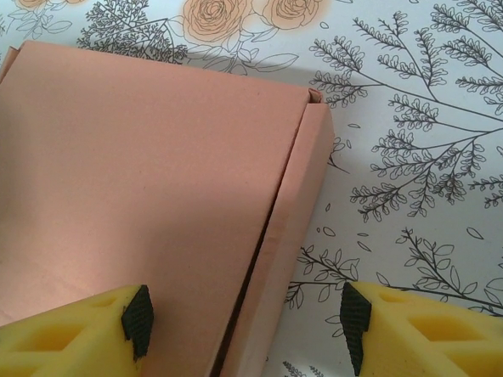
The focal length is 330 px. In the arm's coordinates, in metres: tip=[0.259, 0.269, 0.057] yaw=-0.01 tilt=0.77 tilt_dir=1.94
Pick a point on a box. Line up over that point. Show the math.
Box: pixel (122, 171)
Going straight down, the gripper lands at: (247, 299)
Error right in the picture ≈ -0.044 m
Error up in the picture ≈ 0.043 m
Picture right, in the arm's axes = (cos(yaw), sin(yaw)) = (cos(-0.01), sin(-0.01)) = (1.000, -0.010)
Picture up, in the arm's axes = (-sin(yaw), cos(yaw)) = (0.010, 1.000)
Move = error right * picture right + error up * picture up = -0.044 * (1.000, -0.010) + 0.043 * (0.010, 1.000) = (-0.044, 0.043) m
New position = tip + move = (0.259, 0.269) + (-0.044, 0.043) = (0.215, 0.312) m
Length of the move = sqrt((-0.044)^2 + 0.043^2) = 0.062 m
Lined up before the move (within 0.02 m)? 0.062 >= 0.02, so no
